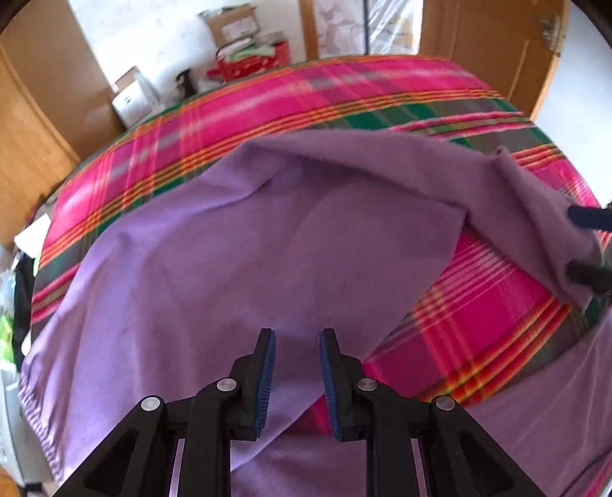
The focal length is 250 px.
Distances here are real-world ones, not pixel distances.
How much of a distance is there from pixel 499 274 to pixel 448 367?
80 millimetres

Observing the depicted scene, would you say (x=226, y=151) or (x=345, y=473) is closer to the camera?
(x=345, y=473)

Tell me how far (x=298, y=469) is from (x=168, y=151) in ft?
1.04

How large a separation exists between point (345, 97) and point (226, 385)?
0.994 ft

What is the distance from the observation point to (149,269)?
0.542 feet

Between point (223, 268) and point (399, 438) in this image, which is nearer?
point (399, 438)

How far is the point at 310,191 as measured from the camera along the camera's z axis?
18.1 cm

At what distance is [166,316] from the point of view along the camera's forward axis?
14.8 cm

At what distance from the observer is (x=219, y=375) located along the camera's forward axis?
12.8 centimetres

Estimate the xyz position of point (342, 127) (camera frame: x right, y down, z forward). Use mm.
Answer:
(36, -120, 231)

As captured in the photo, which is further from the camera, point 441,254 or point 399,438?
point 441,254

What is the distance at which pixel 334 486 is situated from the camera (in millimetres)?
93

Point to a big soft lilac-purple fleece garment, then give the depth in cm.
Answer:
(260, 250), 16.5 cm

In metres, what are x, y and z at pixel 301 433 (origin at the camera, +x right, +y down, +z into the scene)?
(-0.002, 0.102, 0.114)

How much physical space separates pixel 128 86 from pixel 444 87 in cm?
121.9

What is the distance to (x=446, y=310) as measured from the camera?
0.459ft

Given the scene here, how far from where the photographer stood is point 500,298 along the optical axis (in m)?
0.14

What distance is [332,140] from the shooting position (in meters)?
0.15
